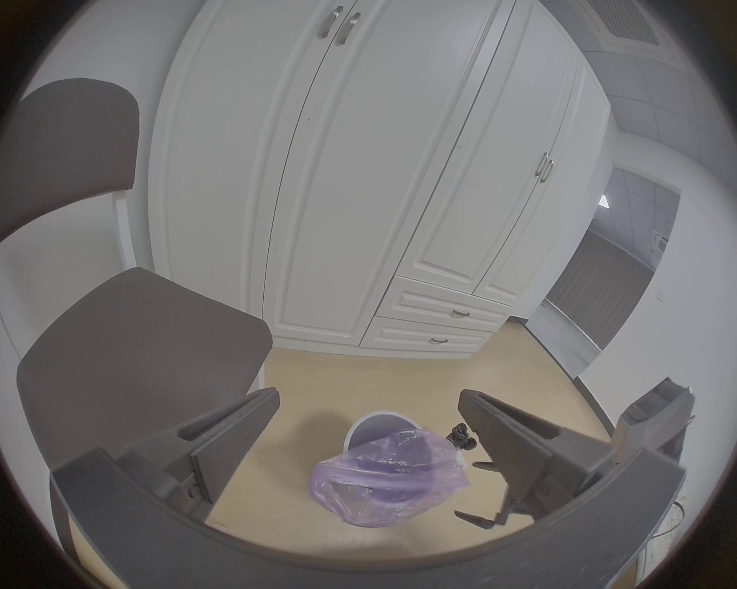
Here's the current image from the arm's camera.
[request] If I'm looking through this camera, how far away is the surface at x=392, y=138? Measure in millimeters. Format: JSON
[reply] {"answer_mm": 418}
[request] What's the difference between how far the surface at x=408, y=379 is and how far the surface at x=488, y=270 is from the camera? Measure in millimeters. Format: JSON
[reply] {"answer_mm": 135}
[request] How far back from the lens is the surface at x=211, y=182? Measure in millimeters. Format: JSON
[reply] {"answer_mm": 376}
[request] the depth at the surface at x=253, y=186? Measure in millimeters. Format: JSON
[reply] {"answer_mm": 414}
